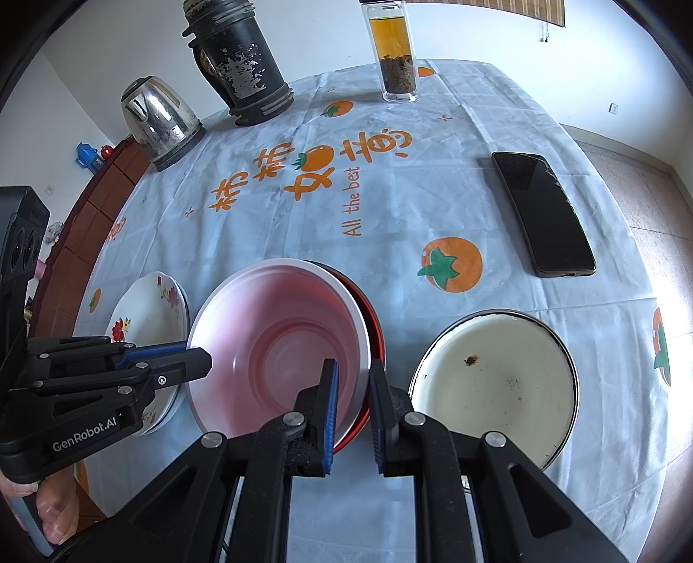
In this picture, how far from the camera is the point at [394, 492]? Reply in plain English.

It's 148 mm away.

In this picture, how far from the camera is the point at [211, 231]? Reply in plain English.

It's 298 mm away.

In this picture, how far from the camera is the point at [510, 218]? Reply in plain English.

It's 211 mm away.

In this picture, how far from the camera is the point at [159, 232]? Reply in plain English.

It's 345 mm away.

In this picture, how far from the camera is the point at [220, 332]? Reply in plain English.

It's 161 mm away.

